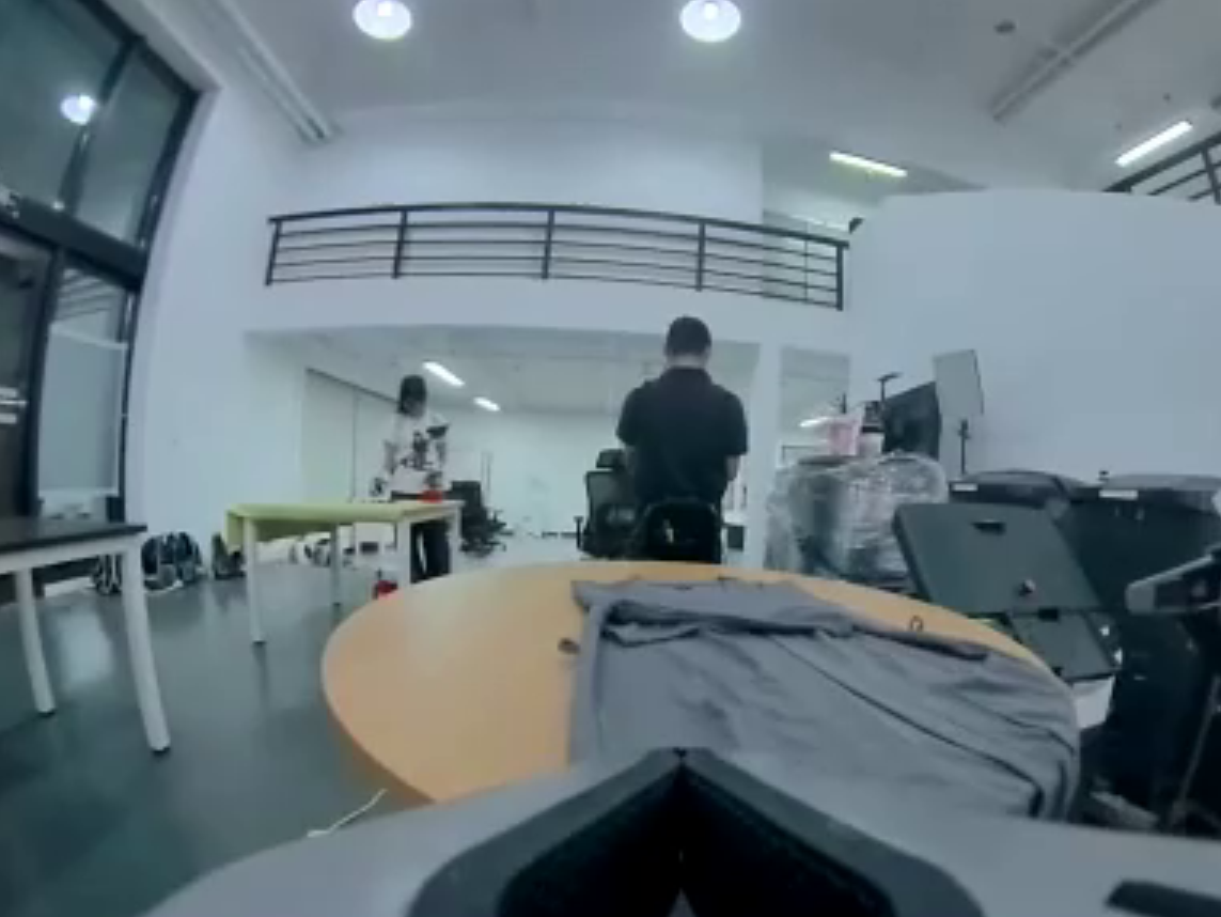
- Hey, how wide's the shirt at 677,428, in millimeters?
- Measured across, the shirt at 677,428 comes to 452 millimeters.
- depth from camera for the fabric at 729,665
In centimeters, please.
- The fabric at 729,665 sits 53.2 centimeters from the camera.
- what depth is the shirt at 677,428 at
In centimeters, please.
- The camera is separated from the shirt at 677,428 by 168.2 centimeters.
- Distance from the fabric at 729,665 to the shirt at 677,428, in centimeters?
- Measured point to point, the shirt at 677,428 and the fabric at 729,665 are 124.1 centimeters apart.
